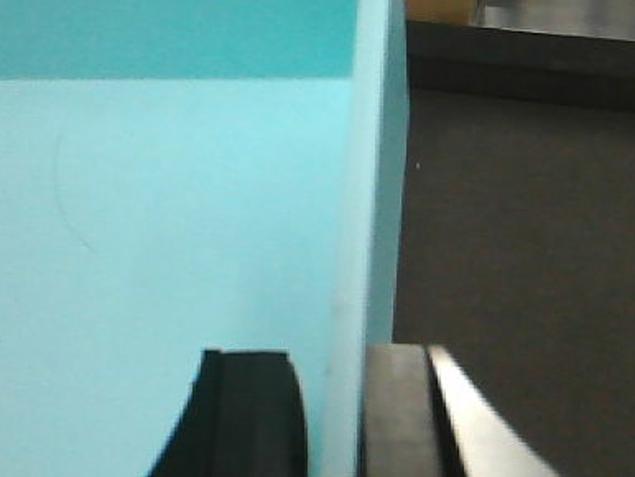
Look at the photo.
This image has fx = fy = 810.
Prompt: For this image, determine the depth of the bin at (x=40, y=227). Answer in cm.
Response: 23.3cm.

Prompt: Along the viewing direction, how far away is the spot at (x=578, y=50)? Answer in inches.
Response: 30.6in.

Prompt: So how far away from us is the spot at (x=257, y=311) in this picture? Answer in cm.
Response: 23.1cm.

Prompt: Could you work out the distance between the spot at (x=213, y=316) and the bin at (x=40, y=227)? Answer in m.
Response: 0.056m.

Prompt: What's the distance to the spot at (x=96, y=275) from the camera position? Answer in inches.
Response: 9.1in.

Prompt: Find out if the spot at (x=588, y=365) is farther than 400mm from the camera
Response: Yep.

